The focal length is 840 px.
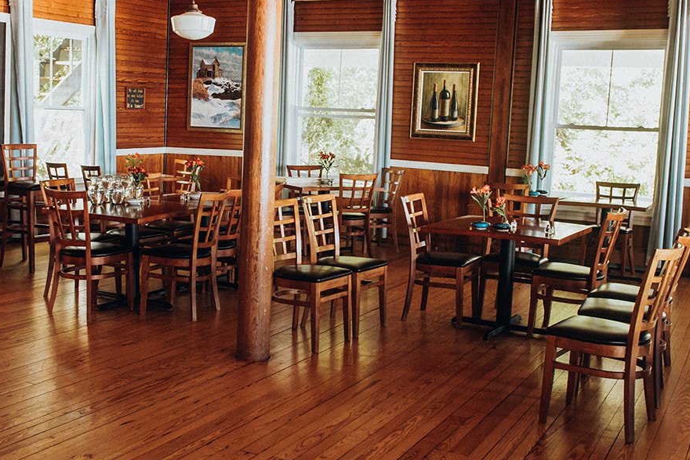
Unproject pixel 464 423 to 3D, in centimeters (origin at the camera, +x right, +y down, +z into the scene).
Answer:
(61, 99, 436)

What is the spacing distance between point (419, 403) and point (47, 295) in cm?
325

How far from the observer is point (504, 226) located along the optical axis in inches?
237

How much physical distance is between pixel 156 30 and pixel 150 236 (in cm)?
502

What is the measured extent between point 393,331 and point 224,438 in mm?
2397

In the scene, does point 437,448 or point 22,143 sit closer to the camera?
point 437,448

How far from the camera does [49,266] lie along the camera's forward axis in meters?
7.18

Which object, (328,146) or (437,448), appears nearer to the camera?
(437,448)

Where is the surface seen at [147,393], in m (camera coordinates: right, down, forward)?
(-1.08, 0.89, 4.54)

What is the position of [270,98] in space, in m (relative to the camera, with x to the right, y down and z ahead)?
(-0.46, -0.81, 5.12)

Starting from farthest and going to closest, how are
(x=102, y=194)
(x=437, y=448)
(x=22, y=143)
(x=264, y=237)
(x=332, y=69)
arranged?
1. (x=332, y=69)
2. (x=22, y=143)
3. (x=102, y=194)
4. (x=264, y=237)
5. (x=437, y=448)

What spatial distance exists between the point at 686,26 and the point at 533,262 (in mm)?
3550

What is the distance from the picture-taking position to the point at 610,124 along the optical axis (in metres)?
9.31

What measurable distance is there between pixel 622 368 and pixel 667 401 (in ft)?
1.80

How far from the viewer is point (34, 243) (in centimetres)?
827

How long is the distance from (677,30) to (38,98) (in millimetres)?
6979

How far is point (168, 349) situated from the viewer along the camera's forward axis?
17.8ft

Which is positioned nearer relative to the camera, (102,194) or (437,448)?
(437,448)

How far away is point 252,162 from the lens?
5154 mm

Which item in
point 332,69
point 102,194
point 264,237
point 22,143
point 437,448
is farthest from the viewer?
point 332,69

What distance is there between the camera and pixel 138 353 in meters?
5.28

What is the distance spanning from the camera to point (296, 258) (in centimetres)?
592

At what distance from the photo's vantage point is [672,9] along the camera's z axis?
338 inches
